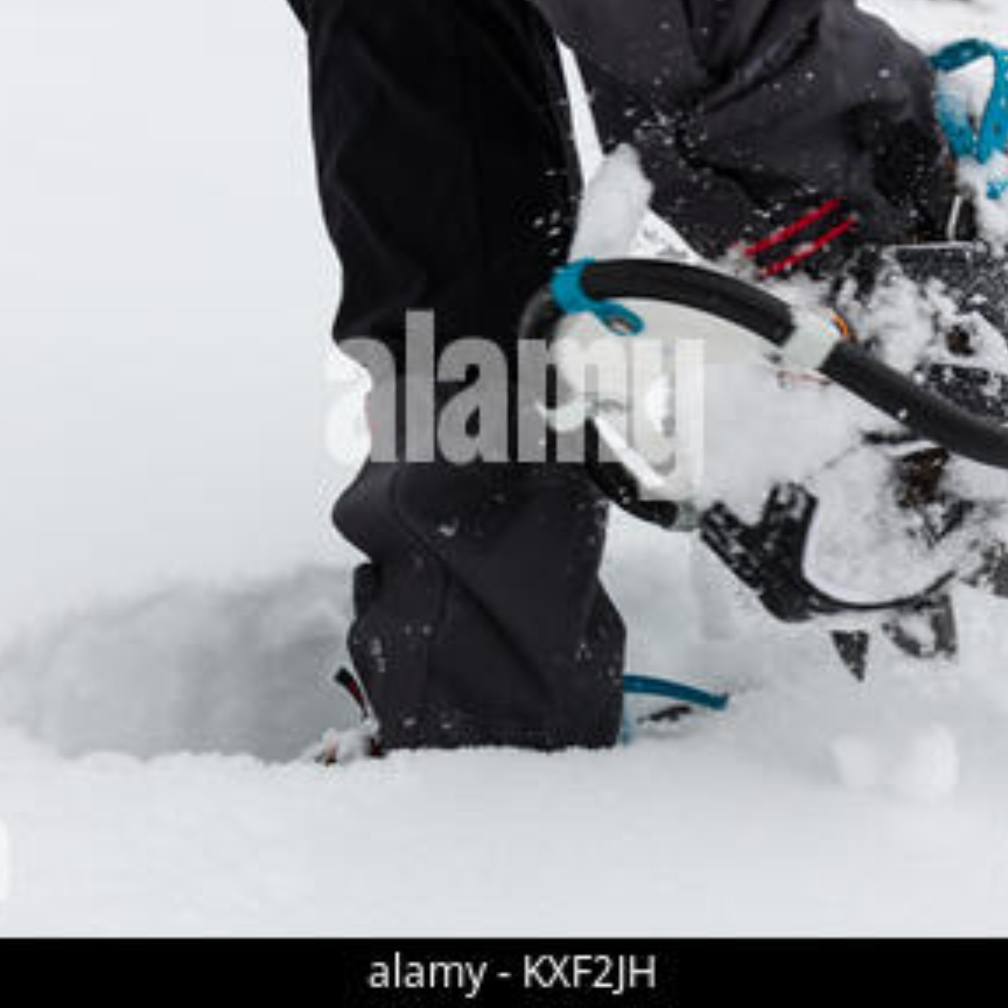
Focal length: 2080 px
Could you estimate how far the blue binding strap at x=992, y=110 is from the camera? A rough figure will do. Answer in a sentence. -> That's 164 cm.
